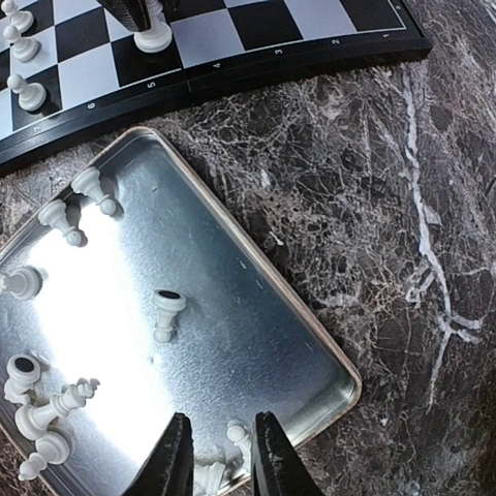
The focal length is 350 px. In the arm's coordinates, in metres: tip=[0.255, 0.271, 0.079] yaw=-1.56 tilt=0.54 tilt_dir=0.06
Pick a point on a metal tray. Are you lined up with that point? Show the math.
Metal tray: pixel (249, 351)
Going straight down, the gripper lands at: (226, 372)
Offset right in the picture ≈ 0.010 m
Offset up in the picture ≈ 0.011 m
Picture right, in the arm's axes = (cos(yaw), sin(yaw)) = (cos(-1.56), sin(-1.56)) = (0.011, -1.000)
Picture up, in the arm's axes = (-sin(yaw), cos(yaw)) = (1.000, 0.011)
Move = offset right * picture right + offset up * picture up = 0.010 * (0.011, -1.000) + 0.011 * (1.000, 0.011) = (0.011, -0.010) m
New position = tip + move = (0.255, 0.271) + (0.011, -0.010) = (0.266, 0.261) m
Distance to move = sqrt(0.011^2 + (-0.010)^2) = 0.015 m
Lined up (within 0.02 m)? 0.015 < 0.02, so yes
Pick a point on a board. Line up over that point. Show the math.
Board: pixel (234, 45)
Going straight down, the gripper lands at: (226, 372)
Offset right in the picture ≈ 0.005 m
Offset up in the picture ≈ 0.159 m
Picture right, in the arm's axes = (cos(yaw), sin(yaw)) = (cos(-1.56), sin(-1.56)) = (0.011, -1.000)
Picture up, in the arm's axes = (-sin(yaw), cos(yaw)) = (1.000, 0.011)
Move = offset right * picture right + offset up * picture up = 0.005 * (0.011, -1.000) + 0.159 * (1.000, 0.011) = (0.159, -0.003) m
New position = tip + move = (0.255, 0.271) + (0.159, -0.003) = (0.414, 0.268) m
Distance to move = sqrt(0.159^2 + (-0.003)^2) = 0.159 m
Lined up before the move (within 0.02 m)? 0.159 >= 0.02, so no
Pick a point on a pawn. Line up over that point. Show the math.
Pawn: pixel (31, 93)
Going straight down, the gripper lands at: (226, 372)
Offset right in the picture ≈ -0.100 m
Offset up in the picture ≈ 0.137 m
Picture right, in the arm's axes = (cos(yaw), sin(yaw)) = (cos(-1.56), sin(-1.56)) = (0.011, -1.000)
Picture up, in the arm's axes = (-sin(yaw), cos(yaw)) = (1.000, 0.011)
Move = offset right * picture right + offset up * picture up = -0.100 * (0.011, -1.000) + 0.137 * (1.000, 0.011) = (0.136, 0.102) m
New position = tip + move = (0.255, 0.271) + (0.136, 0.102) = (0.391, 0.373) m
Distance to move = sqrt(0.136^2 + 0.102^2) = 0.170 m
Lined up before the move (within 0.02 m)? 0.170 >= 0.02, so no
